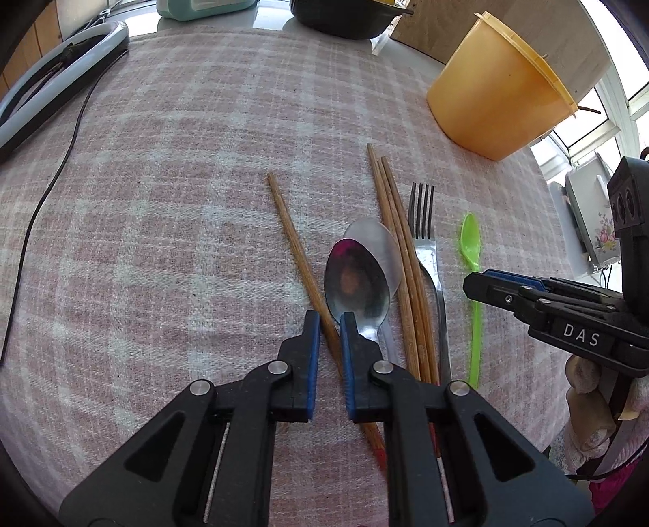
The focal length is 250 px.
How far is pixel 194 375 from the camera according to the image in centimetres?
10.0

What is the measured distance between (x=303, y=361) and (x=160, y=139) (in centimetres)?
16.3

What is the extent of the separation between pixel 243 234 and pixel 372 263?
0.072 meters

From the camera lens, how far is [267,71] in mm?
175

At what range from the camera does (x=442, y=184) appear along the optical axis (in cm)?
19.3

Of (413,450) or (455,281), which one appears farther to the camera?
(455,281)

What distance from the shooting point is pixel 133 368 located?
89 millimetres

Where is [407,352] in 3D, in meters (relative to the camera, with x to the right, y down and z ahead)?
(0.048, 0.057, 0.134)

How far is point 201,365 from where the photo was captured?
10.3 cm

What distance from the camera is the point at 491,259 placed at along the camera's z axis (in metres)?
0.188

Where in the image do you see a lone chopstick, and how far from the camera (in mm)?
(294, 251), 135 mm

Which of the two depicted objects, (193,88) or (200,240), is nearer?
(200,240)

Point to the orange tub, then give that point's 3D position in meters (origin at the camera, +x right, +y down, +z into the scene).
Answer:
(497, 87), at (0.153, -0.150, 0.144)

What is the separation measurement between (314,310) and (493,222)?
0.201 metres

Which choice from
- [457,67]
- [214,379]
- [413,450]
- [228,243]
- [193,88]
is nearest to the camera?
[413,450]

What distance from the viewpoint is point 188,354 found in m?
0.103

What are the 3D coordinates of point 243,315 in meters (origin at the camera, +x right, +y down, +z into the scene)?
(-0.041, 0.029, 0.117)

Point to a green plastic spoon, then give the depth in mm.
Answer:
(471, 260), 173 mm

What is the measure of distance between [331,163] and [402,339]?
0.401 ft

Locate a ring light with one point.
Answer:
(61, 77)

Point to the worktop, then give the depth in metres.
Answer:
(170,195), 0.122 metres

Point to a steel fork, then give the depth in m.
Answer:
(426,243), 0.165 m

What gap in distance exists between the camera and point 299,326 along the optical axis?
12.5cm
